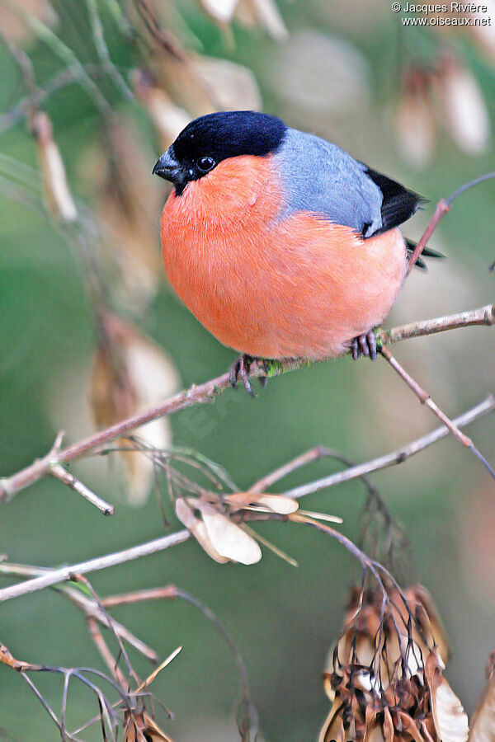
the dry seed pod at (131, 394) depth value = 35.0cm
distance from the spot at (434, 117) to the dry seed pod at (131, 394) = 12.6cm
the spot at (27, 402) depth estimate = 46.0cm
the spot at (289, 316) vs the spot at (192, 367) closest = the spot at (289, 316)
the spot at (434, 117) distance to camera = 37.4cm
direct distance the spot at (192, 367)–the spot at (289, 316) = 16.3cm
